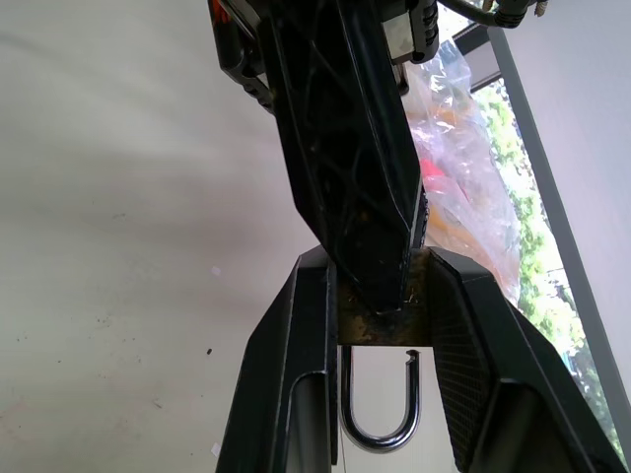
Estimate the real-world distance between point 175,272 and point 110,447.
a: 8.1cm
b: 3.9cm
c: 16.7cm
a: 8.1cm
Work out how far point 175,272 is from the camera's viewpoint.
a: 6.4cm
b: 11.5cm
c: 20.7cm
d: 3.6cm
c: 20.7cm
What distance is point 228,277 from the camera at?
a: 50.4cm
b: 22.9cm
b: 22.9cm
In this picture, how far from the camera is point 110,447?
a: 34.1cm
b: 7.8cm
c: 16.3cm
c: 16.3cm
